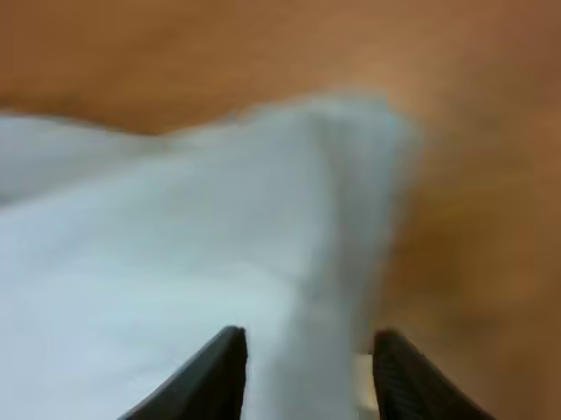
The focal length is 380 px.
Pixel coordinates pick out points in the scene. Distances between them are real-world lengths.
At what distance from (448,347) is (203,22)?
0.624ft

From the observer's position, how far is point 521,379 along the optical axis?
156mm

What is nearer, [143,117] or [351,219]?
[351,219]

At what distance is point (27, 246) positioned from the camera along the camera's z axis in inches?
8.59

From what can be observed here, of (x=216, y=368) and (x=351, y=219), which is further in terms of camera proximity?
(x=351, y=219)

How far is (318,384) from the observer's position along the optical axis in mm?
177

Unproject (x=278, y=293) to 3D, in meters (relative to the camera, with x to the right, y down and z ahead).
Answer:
(0.000, 0.040, 0.180)

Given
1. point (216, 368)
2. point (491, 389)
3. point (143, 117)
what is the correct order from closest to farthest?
point (216, 368) → point (491, 389) → point (143, 117)

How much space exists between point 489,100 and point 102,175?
190 millimetres

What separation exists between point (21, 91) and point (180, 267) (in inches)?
5.22

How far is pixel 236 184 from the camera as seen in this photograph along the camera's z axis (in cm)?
18.5

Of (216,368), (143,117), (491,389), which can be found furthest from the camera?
(143,117)

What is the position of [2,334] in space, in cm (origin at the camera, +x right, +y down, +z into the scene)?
(-15.6, 7.0, 22.5)

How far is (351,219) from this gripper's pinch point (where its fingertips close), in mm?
87

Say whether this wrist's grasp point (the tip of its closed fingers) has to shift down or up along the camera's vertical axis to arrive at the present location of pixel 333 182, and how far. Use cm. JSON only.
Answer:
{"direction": "up", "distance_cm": 4.7}

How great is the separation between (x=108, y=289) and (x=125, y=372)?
0.146ft

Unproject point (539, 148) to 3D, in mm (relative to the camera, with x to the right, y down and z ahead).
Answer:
(108, -26, 150)

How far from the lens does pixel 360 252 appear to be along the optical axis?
172 mm

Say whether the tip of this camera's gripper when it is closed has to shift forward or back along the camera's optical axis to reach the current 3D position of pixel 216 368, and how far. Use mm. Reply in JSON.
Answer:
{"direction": "back", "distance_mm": 23}

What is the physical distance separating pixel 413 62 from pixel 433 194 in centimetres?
5.9

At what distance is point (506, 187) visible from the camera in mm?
154

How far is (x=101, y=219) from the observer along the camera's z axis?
20.5 cm

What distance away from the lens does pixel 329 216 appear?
0.174 meters

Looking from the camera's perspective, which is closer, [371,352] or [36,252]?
[371,352]

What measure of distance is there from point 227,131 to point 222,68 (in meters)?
0.030

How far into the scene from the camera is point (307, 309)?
0.581 ft

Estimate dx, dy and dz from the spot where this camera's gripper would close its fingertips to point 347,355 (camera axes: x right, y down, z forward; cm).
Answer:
(2.4, 3.3, 8.0)
